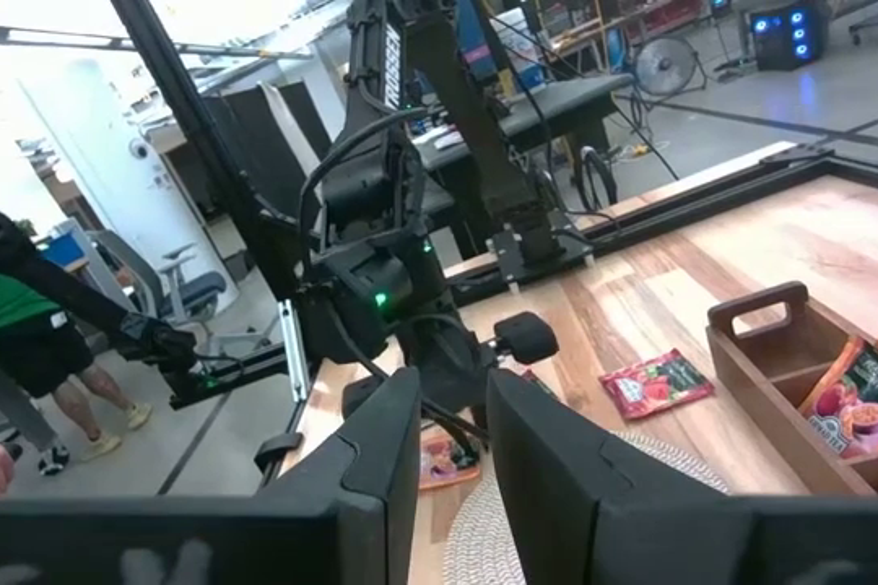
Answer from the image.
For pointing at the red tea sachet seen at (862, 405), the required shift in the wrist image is down.
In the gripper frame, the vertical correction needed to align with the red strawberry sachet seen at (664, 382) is 0.171 m down.
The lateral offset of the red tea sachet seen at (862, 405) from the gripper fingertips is 0.253 m right.
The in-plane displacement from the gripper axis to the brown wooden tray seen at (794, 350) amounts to 0.294 m right and 0.127 m down.
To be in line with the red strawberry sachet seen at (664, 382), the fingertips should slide 0.212 m right.
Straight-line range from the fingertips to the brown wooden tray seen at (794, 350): 0.420 m.
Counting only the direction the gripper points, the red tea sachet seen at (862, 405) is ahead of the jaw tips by 0.164 m.
